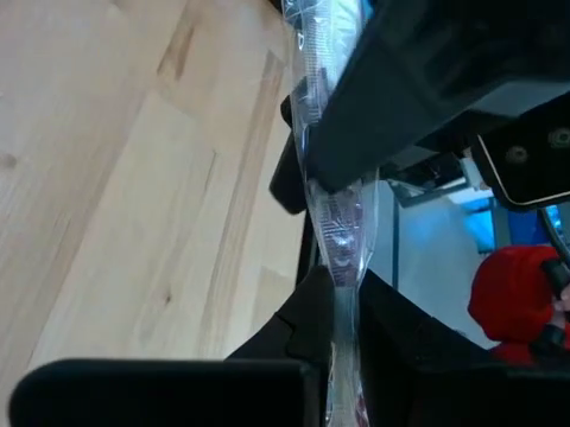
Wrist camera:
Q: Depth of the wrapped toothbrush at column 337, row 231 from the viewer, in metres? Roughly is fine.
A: 0.10
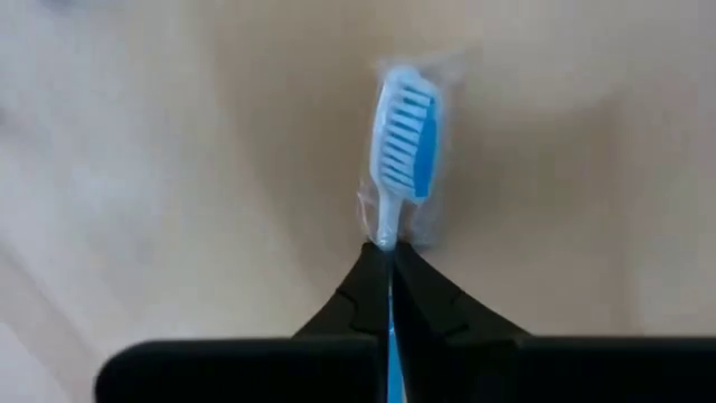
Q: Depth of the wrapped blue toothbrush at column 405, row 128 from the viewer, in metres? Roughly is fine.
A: 0.09
